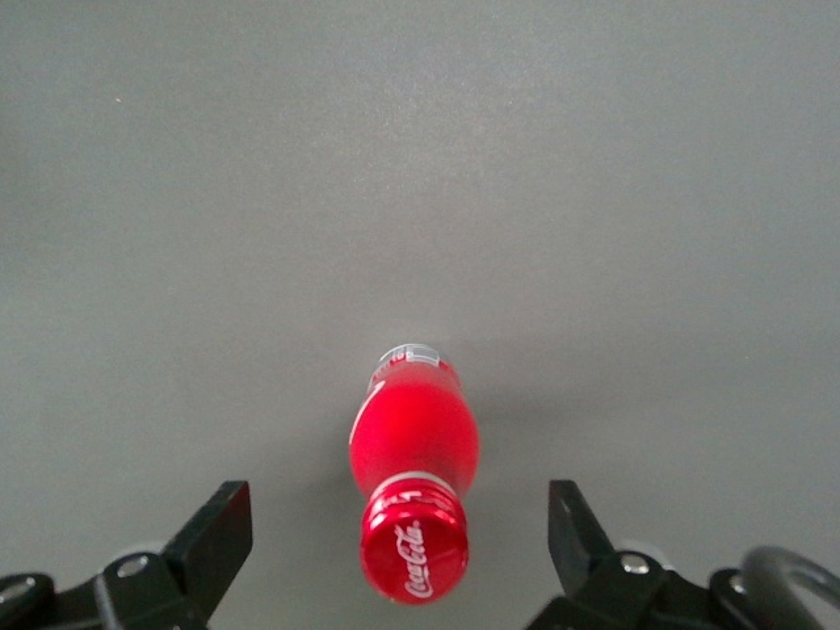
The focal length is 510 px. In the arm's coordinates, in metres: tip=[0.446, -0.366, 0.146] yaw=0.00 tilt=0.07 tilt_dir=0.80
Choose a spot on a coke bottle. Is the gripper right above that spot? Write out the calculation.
Coke bottle: pixel (411, 440)
Spot straight below the gripper: (394, 489)
Error right in the picture ≈ 0.006 m
Error up in the picture ≈ 0.012 m
Picture right, in the arm's axes = (cos(yaw), sin(yaw)) = (cos(0.00), sin(0.00)) = (1.000, 0.000)
Picture up, in the arm's axes = (-sin(yaw), cos(yaw)) = (0.000, 1.000)
Move = error right × picture right + error up × picture up = 0.006 × (1.000, 0.000) + 0.012 × (0.000, 1.000) = (0.006, 0.012) m
New position = tip + move = (0.446, -0.366) + (0.006, 0.012) = (0.452, -0.354) m
Length of the move = √(0.006² + 0.012²) = 0.013 m
Lined up (within 0.02 m)? 0.013 < 0.02, so yes
